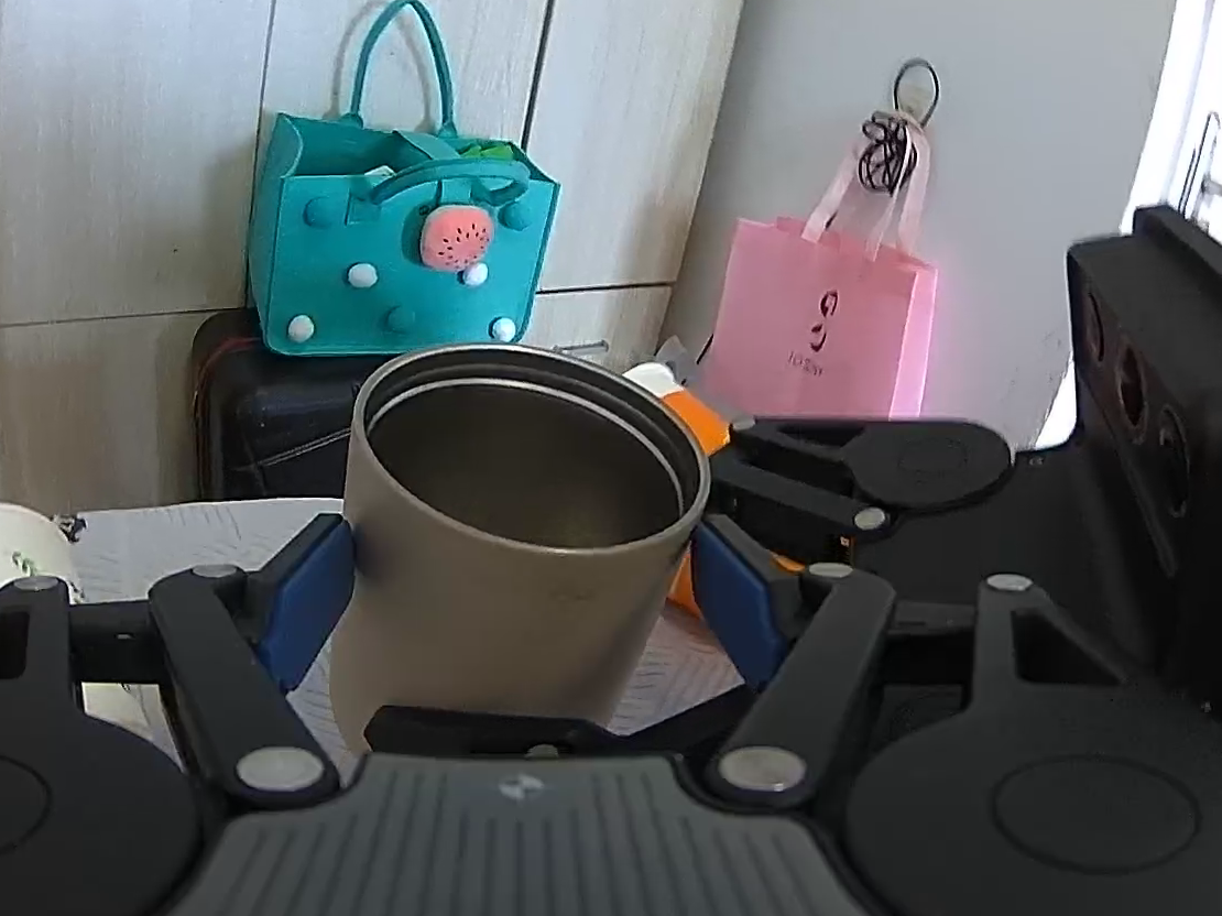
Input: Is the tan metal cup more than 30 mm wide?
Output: Yes.
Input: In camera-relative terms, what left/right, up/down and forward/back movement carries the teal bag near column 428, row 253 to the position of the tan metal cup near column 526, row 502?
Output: 86 mm to the right; 120 mm down; 602 mm back.
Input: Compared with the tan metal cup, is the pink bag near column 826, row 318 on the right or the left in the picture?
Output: Right.
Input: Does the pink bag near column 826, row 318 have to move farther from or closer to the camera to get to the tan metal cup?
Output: Closer.
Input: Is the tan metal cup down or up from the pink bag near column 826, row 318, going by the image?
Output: Down.
